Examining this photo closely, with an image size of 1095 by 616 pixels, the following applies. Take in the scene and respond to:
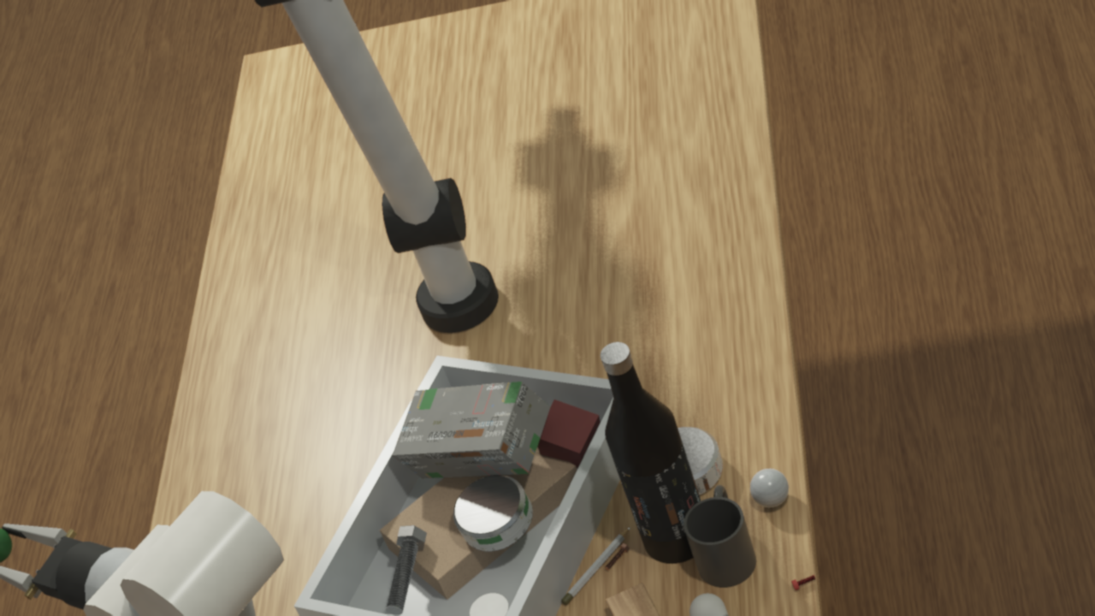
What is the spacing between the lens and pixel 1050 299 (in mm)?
3380

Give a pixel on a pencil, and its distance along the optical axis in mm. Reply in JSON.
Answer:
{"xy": [594, 567], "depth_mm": 2233}

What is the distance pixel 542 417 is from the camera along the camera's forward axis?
227.0 cm

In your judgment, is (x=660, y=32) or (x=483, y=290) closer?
(x=483, y=290)

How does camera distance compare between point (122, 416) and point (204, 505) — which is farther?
point (122, 416)

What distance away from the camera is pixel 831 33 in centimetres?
403.3

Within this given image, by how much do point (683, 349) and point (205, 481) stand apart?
61.3 cm

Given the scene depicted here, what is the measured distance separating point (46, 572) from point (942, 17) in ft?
7.79

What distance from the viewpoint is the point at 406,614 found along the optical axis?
226.2 cm

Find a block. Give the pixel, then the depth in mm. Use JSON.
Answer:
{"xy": [567, 432], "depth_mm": 2292}

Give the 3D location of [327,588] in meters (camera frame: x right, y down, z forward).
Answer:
(-0.246, 0.313, 2.249)

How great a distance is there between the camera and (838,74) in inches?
155.01

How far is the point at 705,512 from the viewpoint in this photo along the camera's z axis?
2183mm

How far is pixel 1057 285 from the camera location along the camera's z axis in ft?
11.15

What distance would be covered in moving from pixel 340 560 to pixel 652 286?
0.55 meters

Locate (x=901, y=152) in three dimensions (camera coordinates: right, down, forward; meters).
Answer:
(0.655, -0.288, 3.732)

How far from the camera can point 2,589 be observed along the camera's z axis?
353.1cm

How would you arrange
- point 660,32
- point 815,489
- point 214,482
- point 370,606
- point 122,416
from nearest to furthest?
point 370,606 → point 214,482 → point 660,32 → point 815,489 → point 122,416

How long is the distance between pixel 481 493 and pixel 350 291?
0.52 metres
